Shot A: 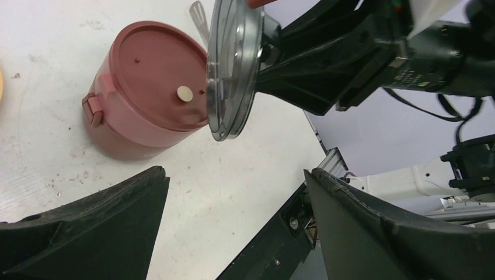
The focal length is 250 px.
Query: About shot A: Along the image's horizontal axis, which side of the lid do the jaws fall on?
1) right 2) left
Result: 1
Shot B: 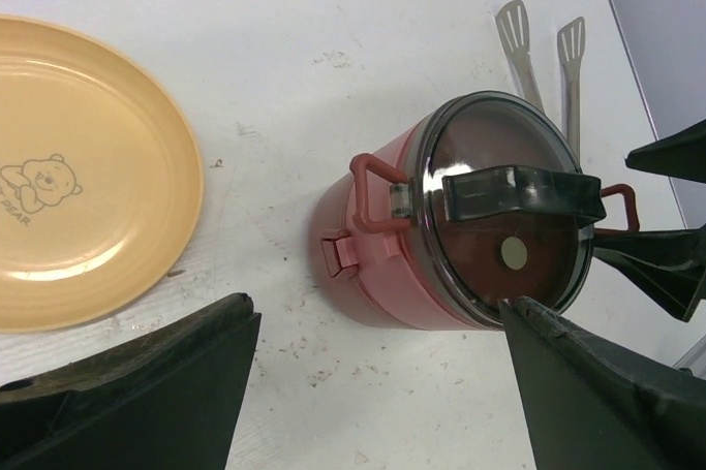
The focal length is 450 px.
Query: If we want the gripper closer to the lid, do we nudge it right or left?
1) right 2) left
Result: 1
